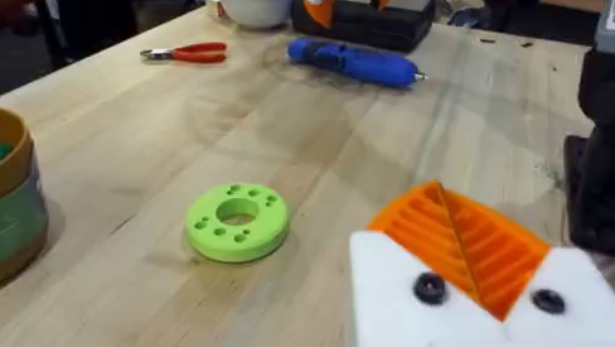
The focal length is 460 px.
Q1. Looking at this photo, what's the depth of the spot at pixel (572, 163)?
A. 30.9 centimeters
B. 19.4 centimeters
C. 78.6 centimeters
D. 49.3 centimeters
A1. D

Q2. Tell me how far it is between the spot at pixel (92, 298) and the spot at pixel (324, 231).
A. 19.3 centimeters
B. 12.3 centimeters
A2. A

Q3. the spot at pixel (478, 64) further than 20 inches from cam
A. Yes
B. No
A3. A

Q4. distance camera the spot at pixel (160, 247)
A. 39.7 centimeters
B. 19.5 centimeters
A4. A

